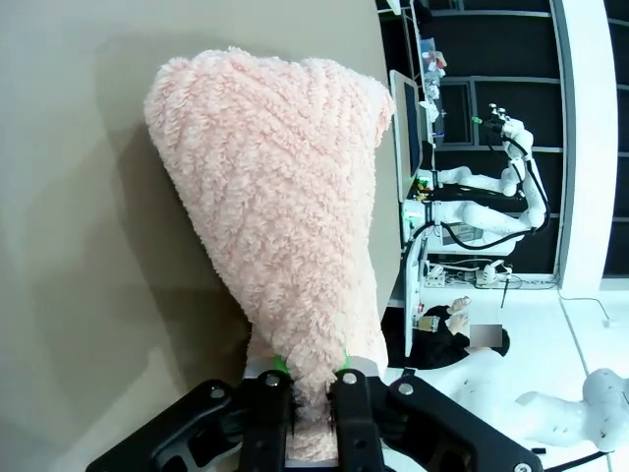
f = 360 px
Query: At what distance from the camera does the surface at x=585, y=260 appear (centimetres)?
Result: 362.6 centimetres
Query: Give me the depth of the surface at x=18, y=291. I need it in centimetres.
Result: 8.3 centimetres
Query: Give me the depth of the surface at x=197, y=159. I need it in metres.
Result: 0.111 metres
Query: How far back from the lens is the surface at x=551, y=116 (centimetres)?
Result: 351.2 centimetres
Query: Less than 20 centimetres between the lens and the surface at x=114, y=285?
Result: yes
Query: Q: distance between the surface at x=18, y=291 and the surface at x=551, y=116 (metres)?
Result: 4.828 metres
